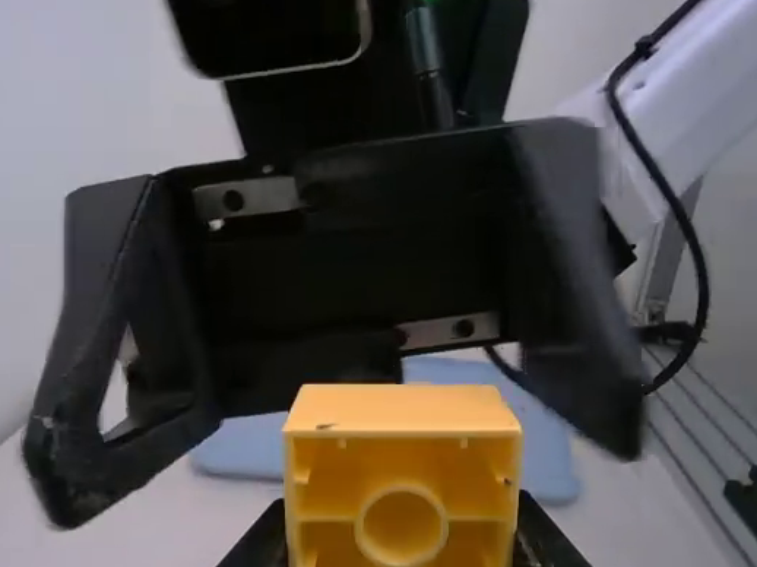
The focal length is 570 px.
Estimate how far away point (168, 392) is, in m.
0.14
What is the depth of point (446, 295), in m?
0.16
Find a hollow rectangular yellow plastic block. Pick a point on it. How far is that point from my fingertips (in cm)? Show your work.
Where the fingertips would meet: pixel (399, 526), depth ≈ 9.5 cm
Hollow rectangular yellow plastic block: pixel (402, 482), depth ≈ 7.6 cm
Ahead = object depth − fingertip depth = 7.6 − 9.5 = -1.9 cm
Right of the fingertips ≈ 0.0 cm
Down from the fingertips ≈ -1.3 cm
Straight-line distance = √(ahead² + right² + down²) = √((-1.9)² + 0.0² + (-1.3)²) = 2.3 cm
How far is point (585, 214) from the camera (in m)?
0.11
